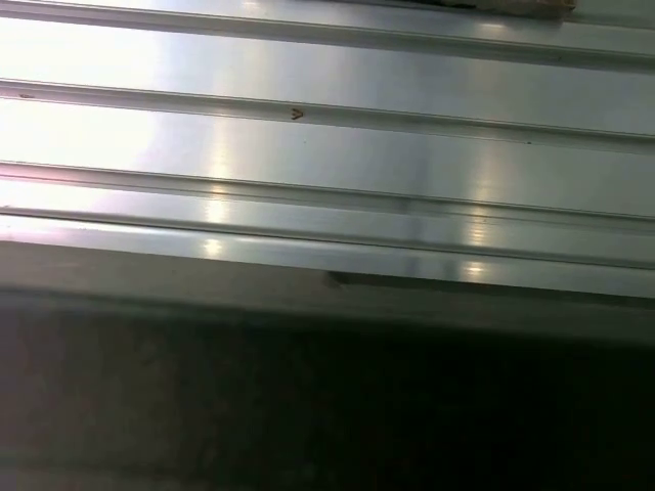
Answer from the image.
What is the depth value of point 484,131?
A: 39 cm
B: 20 cm
C: 75 cm
D: 145 cm
B
How far does the camera sit from point 178,191?
A: 8 cm
B: 13 cm
C: 20 cm
D: 5 cm
C
How far does point 556,77 sit from point 146,92?
A: 20 cm
B: 30 cm
A
does the camera sit more than 10 cm from point 422,89
A: Yes
B: No
A
For this image, is point 556,77 less than 40 cm away from the camera?
A: No
B: Yes
B
